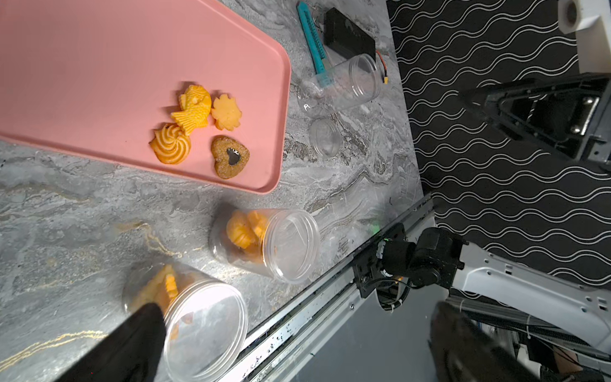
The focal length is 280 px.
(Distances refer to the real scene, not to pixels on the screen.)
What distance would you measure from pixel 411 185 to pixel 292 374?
19.06 inches

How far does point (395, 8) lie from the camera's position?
73.2 cm

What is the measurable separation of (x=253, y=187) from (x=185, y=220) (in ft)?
0.32

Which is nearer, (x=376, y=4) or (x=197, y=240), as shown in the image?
(x=197, y=240)

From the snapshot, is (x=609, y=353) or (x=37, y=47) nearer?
(x=37, y=47)

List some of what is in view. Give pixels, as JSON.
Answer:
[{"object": "empty clear jar", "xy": [346, 82]}]

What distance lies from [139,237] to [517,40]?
78.0 centimetres

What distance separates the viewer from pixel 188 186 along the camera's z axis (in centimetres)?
31.5

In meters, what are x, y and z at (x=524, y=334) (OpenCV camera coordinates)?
(0.324, 0.196, 0.442)

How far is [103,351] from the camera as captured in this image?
74 millimetres

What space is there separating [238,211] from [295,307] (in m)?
0.18

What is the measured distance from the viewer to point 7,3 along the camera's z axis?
0.684ft

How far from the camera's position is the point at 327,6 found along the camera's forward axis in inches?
20.39

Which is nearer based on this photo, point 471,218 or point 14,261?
point 14,261

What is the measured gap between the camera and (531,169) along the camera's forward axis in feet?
2.09

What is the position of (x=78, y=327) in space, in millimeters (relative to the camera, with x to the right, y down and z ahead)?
(-195, 108, 245)

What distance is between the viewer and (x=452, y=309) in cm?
9.2

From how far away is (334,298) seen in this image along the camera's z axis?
48.3 cm
